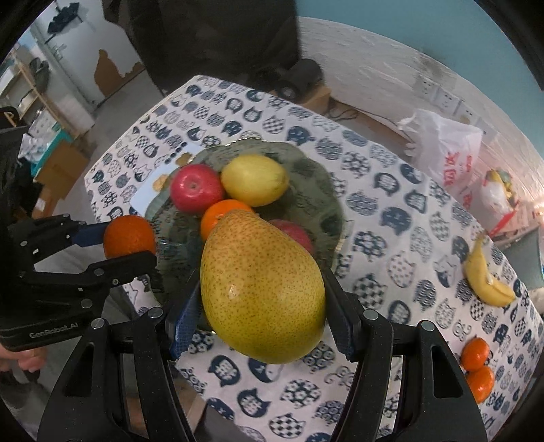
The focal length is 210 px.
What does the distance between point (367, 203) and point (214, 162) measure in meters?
0.22

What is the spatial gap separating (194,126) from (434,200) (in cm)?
43.9

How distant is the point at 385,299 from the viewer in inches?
7.39

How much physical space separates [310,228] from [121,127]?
1.66m

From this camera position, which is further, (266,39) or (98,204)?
(266,39)

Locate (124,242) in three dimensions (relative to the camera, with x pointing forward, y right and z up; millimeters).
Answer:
(128, -100, -16)

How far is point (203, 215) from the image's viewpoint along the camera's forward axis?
0.842ft

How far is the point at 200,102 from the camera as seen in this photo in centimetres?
40.2

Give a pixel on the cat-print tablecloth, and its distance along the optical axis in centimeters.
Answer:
(391, 238), 21.0 centimeters

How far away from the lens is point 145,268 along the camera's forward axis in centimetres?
13.1

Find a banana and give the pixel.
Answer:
(486,275)

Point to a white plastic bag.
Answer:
(445, 150)

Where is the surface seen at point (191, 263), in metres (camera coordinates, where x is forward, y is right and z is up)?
(0.264, -0.096, -0.058)

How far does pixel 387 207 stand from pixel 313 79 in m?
0.73

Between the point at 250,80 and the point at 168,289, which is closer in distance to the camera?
the point at 168,289

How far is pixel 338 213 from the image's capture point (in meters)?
0.21

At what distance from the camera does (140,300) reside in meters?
0.23

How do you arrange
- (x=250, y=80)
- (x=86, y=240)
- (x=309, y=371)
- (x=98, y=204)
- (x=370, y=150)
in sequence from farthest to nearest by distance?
1. (x=250, y=80)
2. (x=98, y=204)
3. (x=370, y=150)
4. (x=309, y=371)
5. (x=86, y=240)

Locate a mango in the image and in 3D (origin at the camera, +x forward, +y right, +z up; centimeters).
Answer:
[260,289], at (7.7, -0.1, -2.6)

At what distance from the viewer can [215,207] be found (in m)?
0.23

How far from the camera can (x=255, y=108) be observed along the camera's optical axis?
35.2 cm
